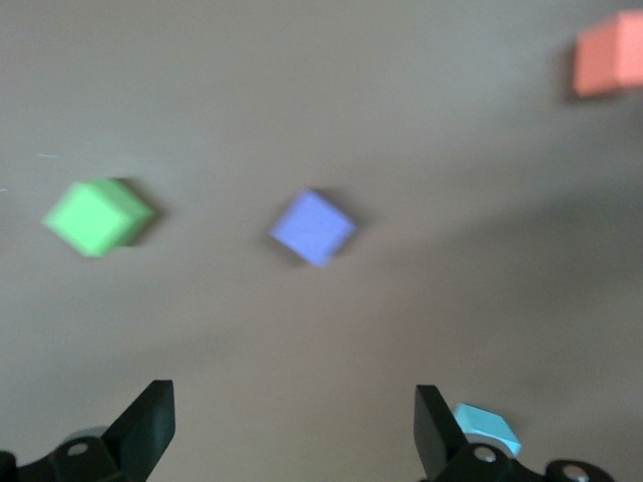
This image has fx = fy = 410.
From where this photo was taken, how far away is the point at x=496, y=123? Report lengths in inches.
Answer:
18.3 in.
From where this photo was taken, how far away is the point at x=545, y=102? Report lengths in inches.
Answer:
18.2 in.
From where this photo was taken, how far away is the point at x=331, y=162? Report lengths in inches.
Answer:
18.6 in.
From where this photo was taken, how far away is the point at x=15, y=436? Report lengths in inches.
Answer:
21.1 in.
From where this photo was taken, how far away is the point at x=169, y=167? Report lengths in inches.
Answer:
18.7 in.
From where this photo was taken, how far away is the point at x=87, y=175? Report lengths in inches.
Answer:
18.7 in.
